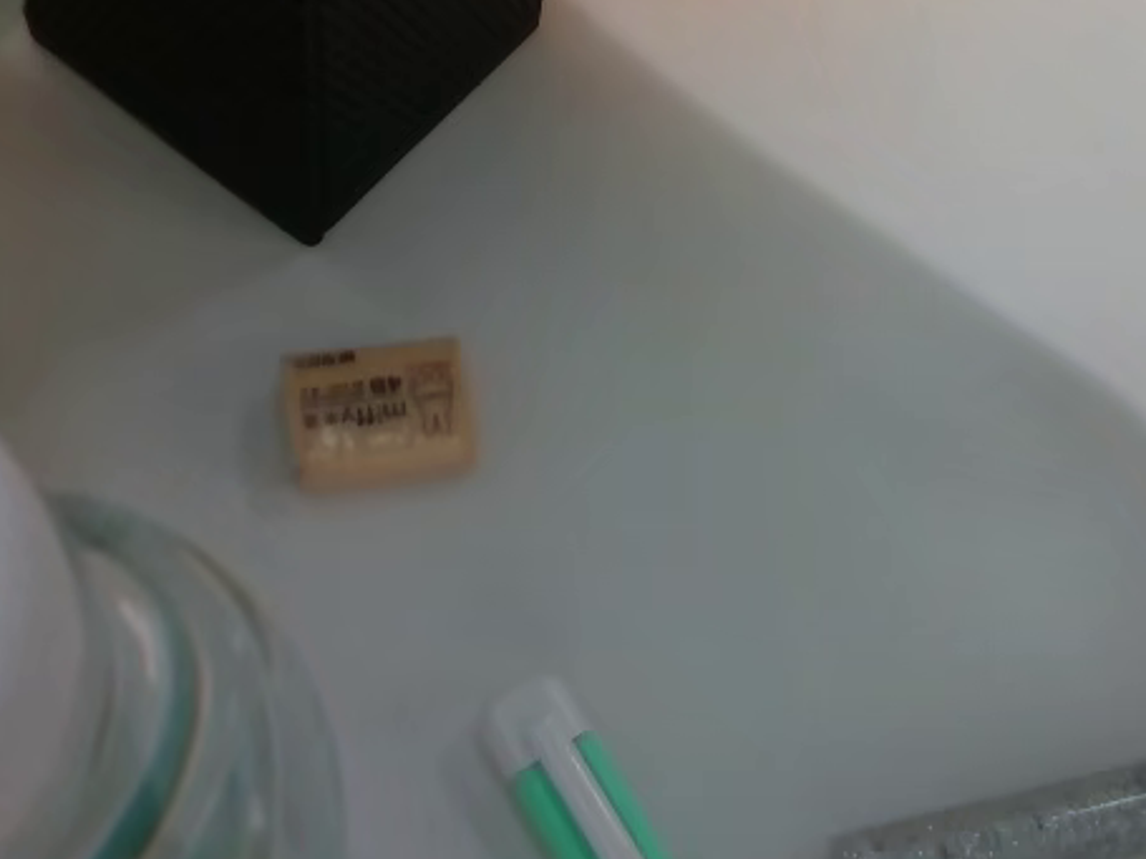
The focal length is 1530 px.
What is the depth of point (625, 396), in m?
0.287
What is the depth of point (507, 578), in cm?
26.9
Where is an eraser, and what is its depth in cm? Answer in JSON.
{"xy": [379, 414], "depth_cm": 26.5}
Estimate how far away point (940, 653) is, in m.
0.275
